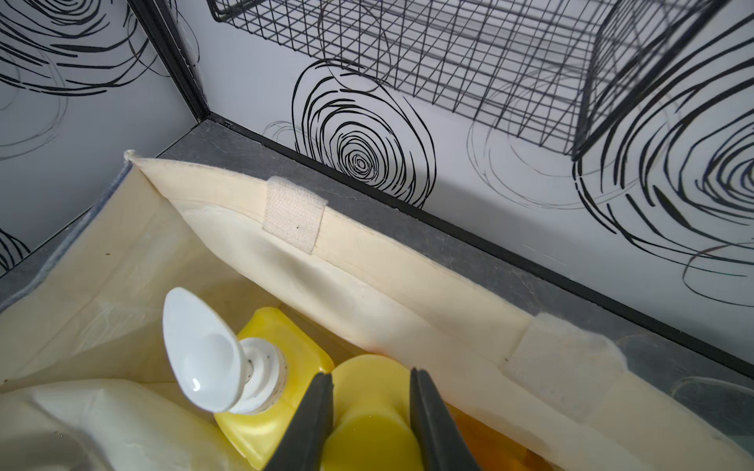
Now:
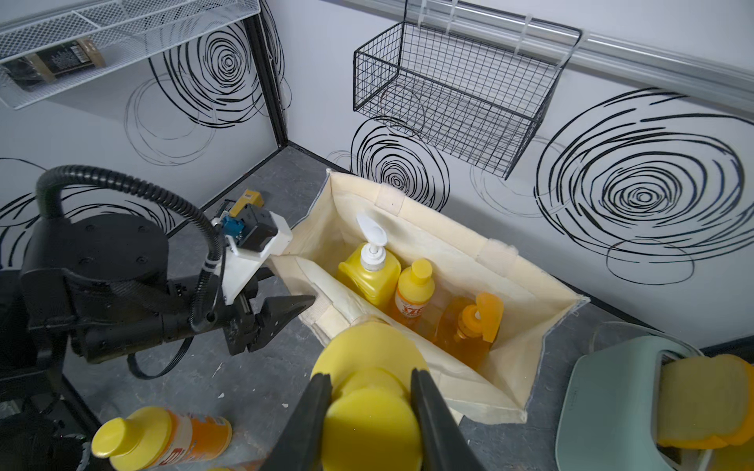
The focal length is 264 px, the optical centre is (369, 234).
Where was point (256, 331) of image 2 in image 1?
out of view
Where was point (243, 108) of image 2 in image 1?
[116, 62]
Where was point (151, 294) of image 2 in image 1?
moved
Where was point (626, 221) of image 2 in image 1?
[741, 215]
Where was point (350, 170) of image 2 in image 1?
[295, 149]
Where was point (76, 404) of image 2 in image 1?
out of view
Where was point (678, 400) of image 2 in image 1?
out of view
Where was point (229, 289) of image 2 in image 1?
out of view
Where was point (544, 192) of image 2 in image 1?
[591, 170]
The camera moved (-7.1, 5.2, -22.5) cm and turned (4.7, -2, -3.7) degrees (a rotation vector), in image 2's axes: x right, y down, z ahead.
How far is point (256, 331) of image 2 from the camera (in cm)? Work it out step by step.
Match in image 1: out of view, so can't triangulate
Estimated depth ≈ 27.8 cm
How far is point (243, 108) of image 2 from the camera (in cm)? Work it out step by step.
Match in image 1: (116, 62)
Lens distortion: small, but non-square pixels can throw off triangulation
Estimated depth ≈ 75.0 cm
